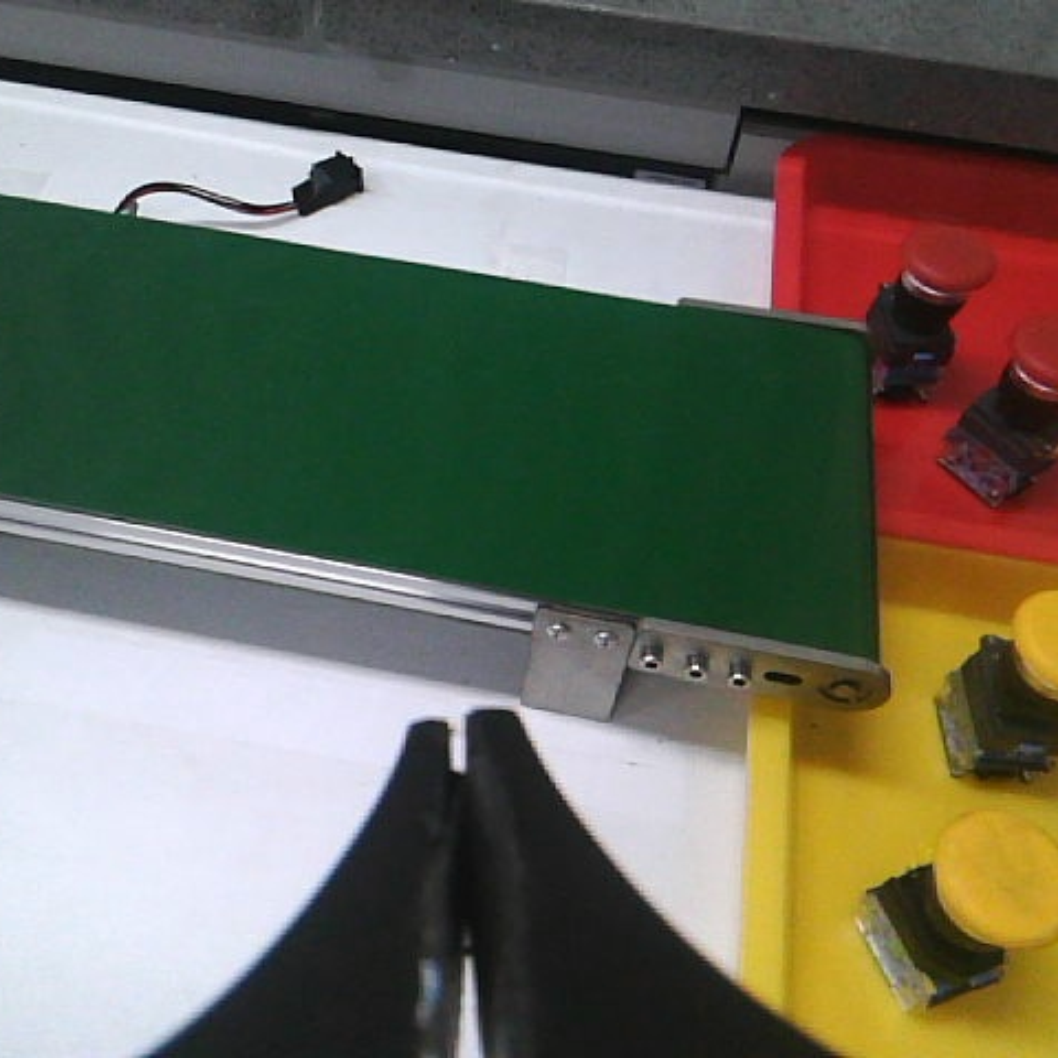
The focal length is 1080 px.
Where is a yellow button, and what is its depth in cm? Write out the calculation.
Pixel: (1006, 882)
Opposite edges: (1005, 812), (1005, 946)
Size in the image = 946 - 812 = 134 px
Actual size ≈ 3.6 cm
Depth = focal length × actual size / size in the image = 1080 × 3.6 / 134 = 29.0 cm
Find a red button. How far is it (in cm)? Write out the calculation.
Pixel: (948, 258)
Opposite edges: (904, 260), (995, 260)
Size in the image = 995 - 904 = 91 px
Actual size ≈ 3.5 cm
Depth = focal length × actual size / size in the image = 1080 × 3.5 / 91 = 41.5 cm
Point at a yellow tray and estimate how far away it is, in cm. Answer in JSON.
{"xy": [854, 794], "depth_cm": 39.0}
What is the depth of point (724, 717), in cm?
40.9
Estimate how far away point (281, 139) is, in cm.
60.6
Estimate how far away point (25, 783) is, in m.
0.386
